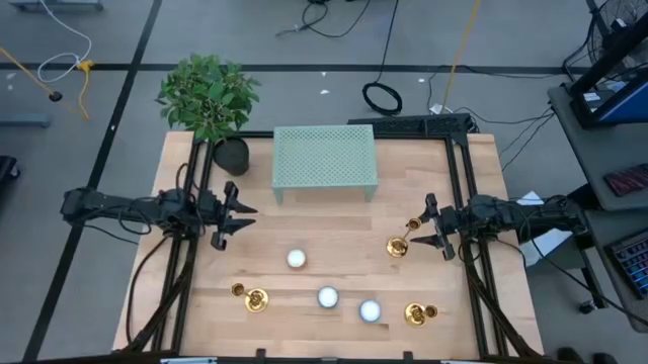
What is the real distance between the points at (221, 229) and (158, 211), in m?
0.184
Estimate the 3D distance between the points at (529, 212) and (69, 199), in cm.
120.9
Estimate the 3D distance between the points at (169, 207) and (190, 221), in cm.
9.3
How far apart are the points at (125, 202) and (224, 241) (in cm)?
27.6
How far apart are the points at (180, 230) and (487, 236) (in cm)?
86.2
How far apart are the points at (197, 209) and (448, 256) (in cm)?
64.9
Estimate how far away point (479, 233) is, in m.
0.901
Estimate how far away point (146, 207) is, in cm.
84.9
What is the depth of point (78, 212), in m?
0.828
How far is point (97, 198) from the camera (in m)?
0.823
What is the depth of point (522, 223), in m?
0.904
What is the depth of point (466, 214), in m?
0.845
